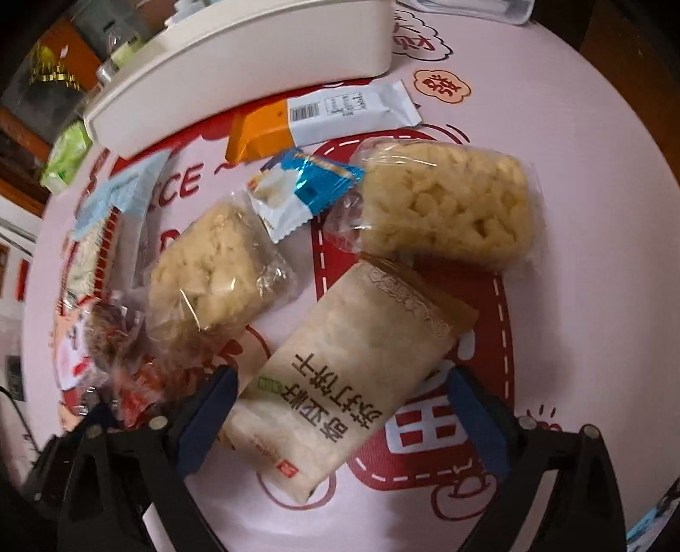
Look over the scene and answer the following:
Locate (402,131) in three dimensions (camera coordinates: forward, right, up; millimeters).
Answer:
(152, 41, 96)

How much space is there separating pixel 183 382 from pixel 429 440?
0.450 ft

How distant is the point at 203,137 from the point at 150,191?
6.7 centimetres

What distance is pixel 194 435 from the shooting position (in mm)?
64

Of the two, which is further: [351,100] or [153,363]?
[351,100]

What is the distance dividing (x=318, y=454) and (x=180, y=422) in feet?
0.206

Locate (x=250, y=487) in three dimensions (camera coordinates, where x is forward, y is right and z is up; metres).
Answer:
(0.106, -0.051, -0.118)

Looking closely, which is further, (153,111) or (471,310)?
(153,111)

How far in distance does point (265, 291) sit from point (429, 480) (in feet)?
0.401

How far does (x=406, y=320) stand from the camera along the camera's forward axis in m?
0.107

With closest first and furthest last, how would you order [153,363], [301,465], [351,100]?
[301,465] → [153,363] → [351,100]

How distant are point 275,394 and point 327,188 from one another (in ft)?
0.308

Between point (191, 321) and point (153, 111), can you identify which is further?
point (153, 111)

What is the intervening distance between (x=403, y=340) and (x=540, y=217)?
11.7 cm

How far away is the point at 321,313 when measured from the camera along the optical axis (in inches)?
4.44

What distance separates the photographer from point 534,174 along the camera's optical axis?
0.132 meters

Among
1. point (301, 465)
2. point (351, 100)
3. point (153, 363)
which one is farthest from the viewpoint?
point (351, 100)

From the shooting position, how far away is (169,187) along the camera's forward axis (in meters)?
0.174

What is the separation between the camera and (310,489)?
0.094 metres

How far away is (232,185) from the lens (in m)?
0.160

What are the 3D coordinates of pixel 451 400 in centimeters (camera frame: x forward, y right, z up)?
(9.8, 4.9, -5.4)

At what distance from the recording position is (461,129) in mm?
148

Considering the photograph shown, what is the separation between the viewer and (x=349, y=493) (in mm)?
100
